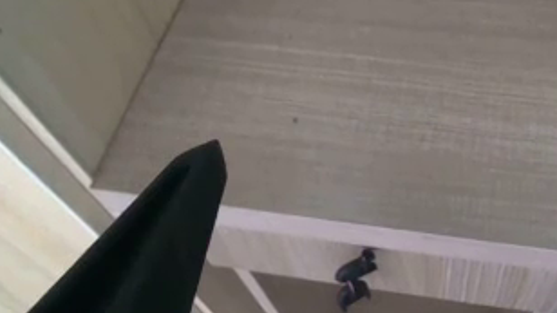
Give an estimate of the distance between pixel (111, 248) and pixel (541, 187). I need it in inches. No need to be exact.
11 in

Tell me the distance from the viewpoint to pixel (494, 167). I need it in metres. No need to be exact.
0.33 m

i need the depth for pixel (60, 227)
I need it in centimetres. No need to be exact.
41 cm

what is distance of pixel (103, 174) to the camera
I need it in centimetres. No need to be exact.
39 cm

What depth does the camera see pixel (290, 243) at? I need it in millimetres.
403 mm

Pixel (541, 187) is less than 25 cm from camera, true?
Nope

